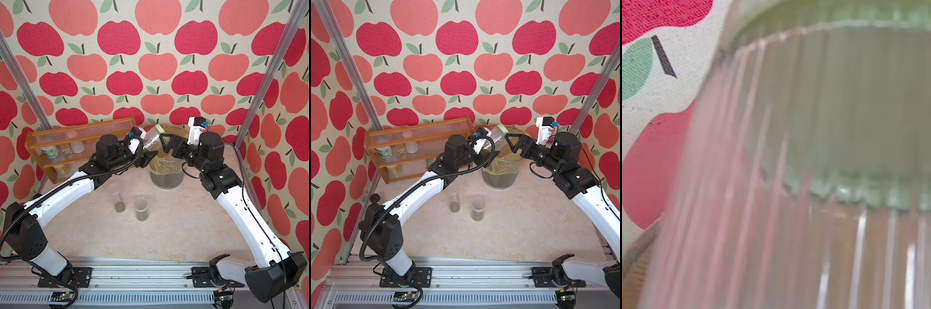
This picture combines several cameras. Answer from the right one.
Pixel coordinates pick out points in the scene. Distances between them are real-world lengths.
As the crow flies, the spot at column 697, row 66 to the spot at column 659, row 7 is 2.7 inches.
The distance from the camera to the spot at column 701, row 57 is 20.4 inches.
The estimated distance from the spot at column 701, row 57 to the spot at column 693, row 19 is 1.5 inches.
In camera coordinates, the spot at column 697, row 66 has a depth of 20.3 inches.
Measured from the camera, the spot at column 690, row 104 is 20.5 inches away.
